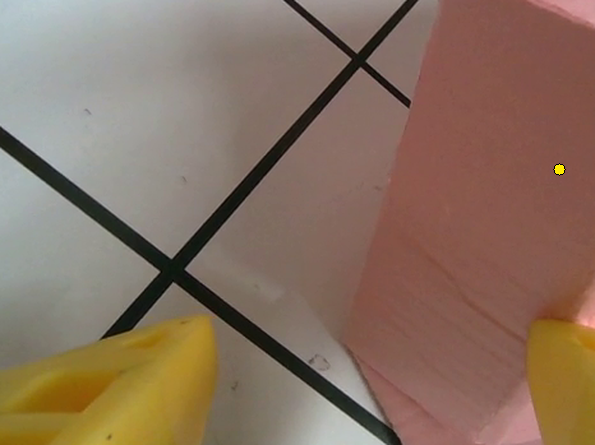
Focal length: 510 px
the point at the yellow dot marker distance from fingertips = 4.6 centimetres
